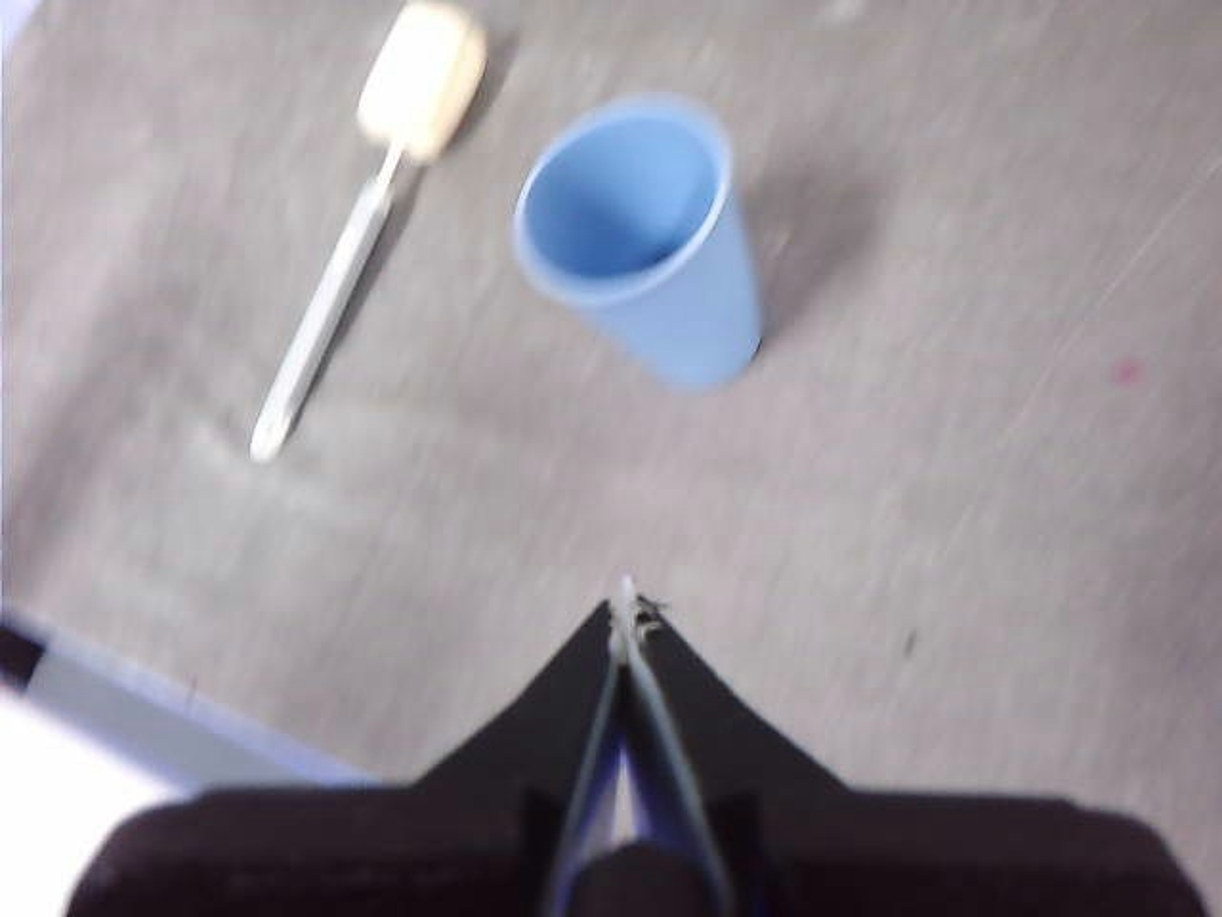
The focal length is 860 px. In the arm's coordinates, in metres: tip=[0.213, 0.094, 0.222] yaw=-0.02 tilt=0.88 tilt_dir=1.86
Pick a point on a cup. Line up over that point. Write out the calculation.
Cup: pixel (640, 237)
Where the gripper would land: (820, 772)
Offset right in the image ≈ -0.052 m
Offset up in the image ≈ 0.218 m
Image right, in the arm's axes = (cos(yaw), sin(yaw)) = (cos(-0.02), sin(-0.02)) = (1.000, -0.020)
Image up, in the arm's axes = (-sin(yaw), cos(yaw)) = (0.020, 1.000)
Move = offset right × image right + offset up × image up = -0.052 × (1.000, -0.020) + 0.218 × (0.020, 1.000) = (-0.048, 0.219) m
New position = tip + move = (0.213, 0.094) + (-0.048, 0.219) = (0.165, 0.313) m
Length of the move = √((-0.048)² + 0.219²) = 0.224 m
Already lined up (within 0.02 m)? 0.224 ≥ 0.02, so no
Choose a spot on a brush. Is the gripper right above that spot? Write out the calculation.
Brush: pixel (365, 230)
Where the gripper would land: (820, 772)
Offset right in the image ≈ -0.231 m
Offset up in the image ≈ 0.298 m
Image right, in the arm's axes = (cos(yaw), sin(yaw)) = (cos(-0.02), sin(-0.02)) = (1.000, -0.020)
Image up, in the arm's axes = (-sin(yaw), cos(yaw)) = (0.020, 1.000)
Move = offset right × image right + offset up × image up = -0.231 × (1.000, -0.020) + 0.298 × (0.020, 1.000) = (-0.225, 0.303) m
New position = tip + move = (0.213, 0.094) + (-0.225, 0.303) = (-0.012, 0.397) m
Length of the move = √((-0.225)² + 0.303²) = 0.377 m
Lined up (within 0.02 m)? 0.377 ≥ 0.02, so no
